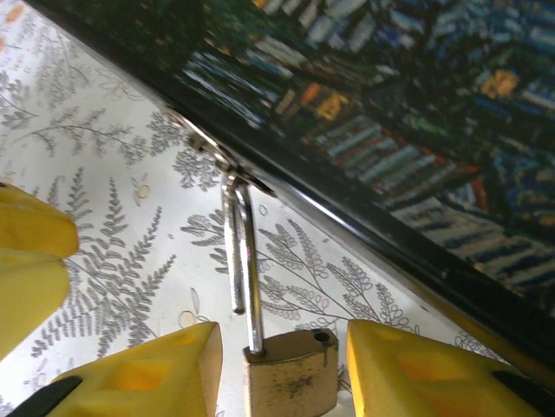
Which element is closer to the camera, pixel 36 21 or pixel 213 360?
pixel 213 360

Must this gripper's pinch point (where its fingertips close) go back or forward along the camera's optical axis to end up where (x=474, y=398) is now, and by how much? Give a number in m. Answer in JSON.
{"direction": "back", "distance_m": 0.035}

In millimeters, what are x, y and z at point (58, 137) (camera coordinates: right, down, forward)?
(-148, -47, 223)

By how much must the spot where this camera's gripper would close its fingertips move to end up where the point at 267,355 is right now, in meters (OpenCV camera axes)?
(-0.005, 0.007, 0.004)

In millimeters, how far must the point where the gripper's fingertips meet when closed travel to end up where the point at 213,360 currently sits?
20

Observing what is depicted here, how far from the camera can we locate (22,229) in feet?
0.41

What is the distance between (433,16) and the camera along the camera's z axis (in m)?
0.05

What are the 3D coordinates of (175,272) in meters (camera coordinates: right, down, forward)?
(-0.048, 0.030, 0.157)

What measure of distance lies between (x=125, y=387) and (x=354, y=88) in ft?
0.24

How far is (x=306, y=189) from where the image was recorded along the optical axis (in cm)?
5.5

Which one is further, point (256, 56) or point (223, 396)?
point (223, 396)

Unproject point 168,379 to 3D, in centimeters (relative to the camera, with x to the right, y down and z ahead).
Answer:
(-2.1, 3.3, 6.4)

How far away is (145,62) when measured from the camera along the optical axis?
7.4 centimetres

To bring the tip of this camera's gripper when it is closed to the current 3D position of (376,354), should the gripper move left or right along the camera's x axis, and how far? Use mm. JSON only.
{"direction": "right", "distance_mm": 19}

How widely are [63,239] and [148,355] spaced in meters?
0.09

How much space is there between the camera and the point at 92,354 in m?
0.16

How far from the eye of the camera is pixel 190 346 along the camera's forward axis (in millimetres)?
76

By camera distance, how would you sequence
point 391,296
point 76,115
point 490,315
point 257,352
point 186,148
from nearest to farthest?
point 490,315 < point 257,352 < point 391,296 < point 186,148 < point 76,115

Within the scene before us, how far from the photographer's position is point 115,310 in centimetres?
16.3

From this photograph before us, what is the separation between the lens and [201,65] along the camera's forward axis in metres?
0.07

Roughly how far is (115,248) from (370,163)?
160 millimetres

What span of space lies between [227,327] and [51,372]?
10.0 centimetres

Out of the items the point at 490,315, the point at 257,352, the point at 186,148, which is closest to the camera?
the point at 490,315

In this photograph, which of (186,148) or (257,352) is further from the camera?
(186,148)

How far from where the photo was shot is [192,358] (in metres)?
0.07

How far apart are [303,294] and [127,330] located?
0.09 m

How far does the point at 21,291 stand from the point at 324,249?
0.10 metres
